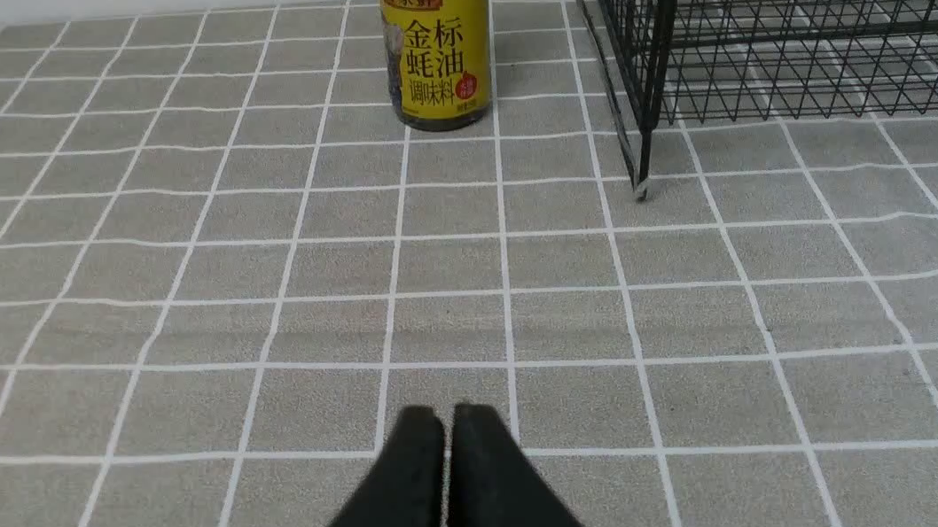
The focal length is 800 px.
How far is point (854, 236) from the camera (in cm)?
35.3
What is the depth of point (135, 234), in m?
0.384
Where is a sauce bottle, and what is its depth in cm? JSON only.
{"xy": [434, 47], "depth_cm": 40.4}
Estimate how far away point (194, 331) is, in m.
0.334
